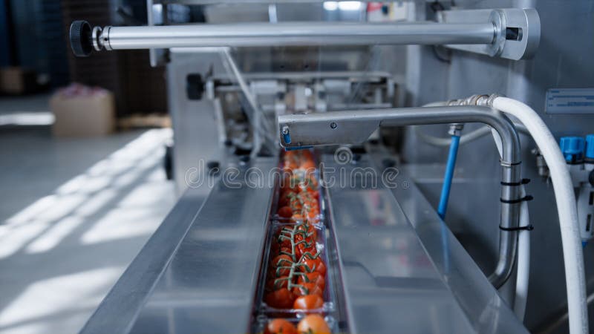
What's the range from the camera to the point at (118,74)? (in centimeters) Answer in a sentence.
Looking through the camera, the point at (118,74) is about 527.4 cm away.

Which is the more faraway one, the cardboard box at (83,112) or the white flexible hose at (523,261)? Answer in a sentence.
Of the cardboard box at (83,112) and the white flexible hose at (523,261), the camera is farther from the cardboard box.

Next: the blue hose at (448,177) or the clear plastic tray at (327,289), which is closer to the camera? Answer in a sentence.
Between the blue hose at (448,177) and the clear plastic tray at (327,289), the lens is nearest to the clear plastic tray.

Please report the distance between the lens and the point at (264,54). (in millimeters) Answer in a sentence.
The distance from the camera to the point at (264,54) is 2011 mm.

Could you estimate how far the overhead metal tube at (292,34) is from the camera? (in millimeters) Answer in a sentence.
Relative to the camera, the overhead metal tube at (292,34) sits at a depth of 1252 mm.

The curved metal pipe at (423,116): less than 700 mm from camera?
No

